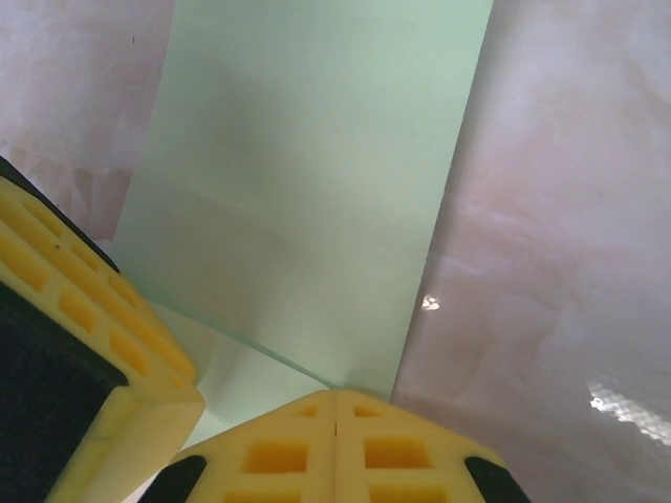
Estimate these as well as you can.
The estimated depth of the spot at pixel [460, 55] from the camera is 96 mm.
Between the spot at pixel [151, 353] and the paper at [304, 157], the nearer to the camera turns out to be the spot at pixel [151, 353].
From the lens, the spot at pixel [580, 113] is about 87 mm away.
